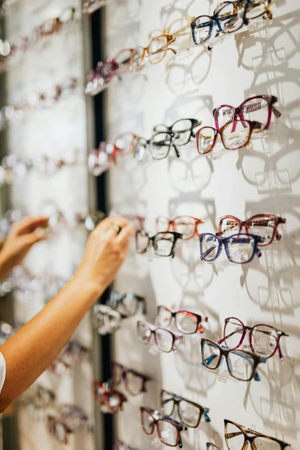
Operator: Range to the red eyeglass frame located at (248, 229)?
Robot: 1070 millimetres.
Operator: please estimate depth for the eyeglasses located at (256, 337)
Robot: 1090 millimetres.
